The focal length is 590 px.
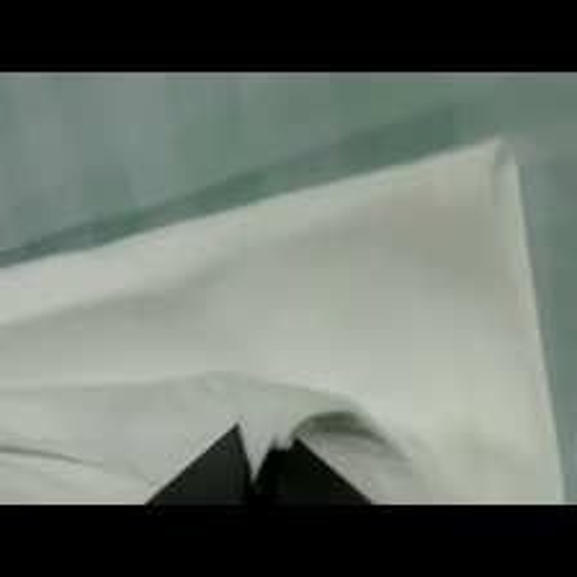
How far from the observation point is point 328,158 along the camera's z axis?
222mm

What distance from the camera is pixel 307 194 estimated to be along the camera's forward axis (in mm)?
230

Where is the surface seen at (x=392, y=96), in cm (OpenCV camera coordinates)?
(4.8, -7.6, 19.9)

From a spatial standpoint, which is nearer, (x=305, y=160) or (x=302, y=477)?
(x=302, y=477)

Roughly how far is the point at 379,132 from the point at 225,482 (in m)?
0.133

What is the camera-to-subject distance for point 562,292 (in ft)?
0.598

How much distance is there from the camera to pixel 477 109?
18.3 centimetres

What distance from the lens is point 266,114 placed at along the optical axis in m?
0.234

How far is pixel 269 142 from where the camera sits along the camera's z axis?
23.7cm

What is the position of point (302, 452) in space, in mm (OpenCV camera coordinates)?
(15, 37, 165)

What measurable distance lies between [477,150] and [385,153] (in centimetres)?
3.2

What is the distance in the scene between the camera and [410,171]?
0.667 ft

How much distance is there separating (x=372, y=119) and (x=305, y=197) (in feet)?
0.129

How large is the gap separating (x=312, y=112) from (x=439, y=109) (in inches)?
1.92

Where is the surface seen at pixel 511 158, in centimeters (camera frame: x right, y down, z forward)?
(8.0, -5.0, 18.3)

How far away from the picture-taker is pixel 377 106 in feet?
0.668

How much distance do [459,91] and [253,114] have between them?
0.275 ft

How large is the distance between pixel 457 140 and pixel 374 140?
29mm

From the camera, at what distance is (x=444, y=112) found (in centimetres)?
19.0
